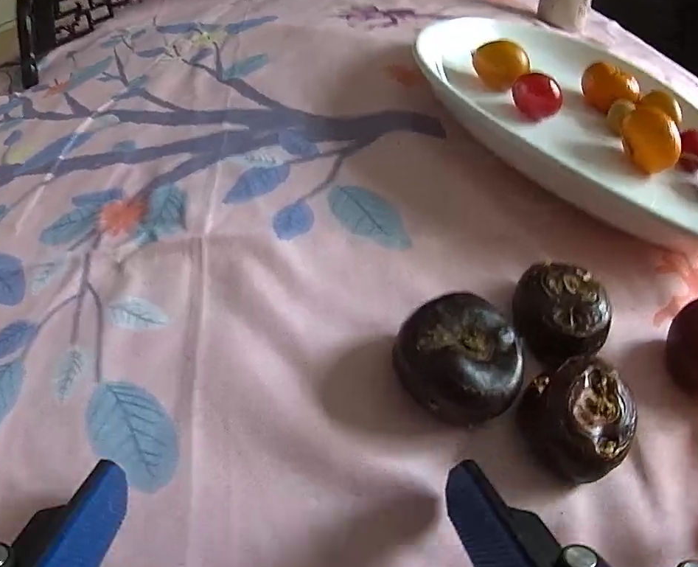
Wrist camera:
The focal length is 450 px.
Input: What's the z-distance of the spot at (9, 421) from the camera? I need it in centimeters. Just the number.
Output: 11.9
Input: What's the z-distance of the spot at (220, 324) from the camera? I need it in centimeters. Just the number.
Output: 15.2
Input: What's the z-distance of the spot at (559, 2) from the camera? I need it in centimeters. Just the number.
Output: 43.2
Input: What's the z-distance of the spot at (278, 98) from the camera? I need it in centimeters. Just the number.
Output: 25.8
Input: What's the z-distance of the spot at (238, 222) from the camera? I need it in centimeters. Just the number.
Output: 18.5
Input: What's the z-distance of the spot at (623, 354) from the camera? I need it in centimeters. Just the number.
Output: 15.5
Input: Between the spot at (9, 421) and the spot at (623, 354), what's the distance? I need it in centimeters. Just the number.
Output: 23.1
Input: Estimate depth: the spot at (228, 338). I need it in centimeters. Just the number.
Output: 14.8
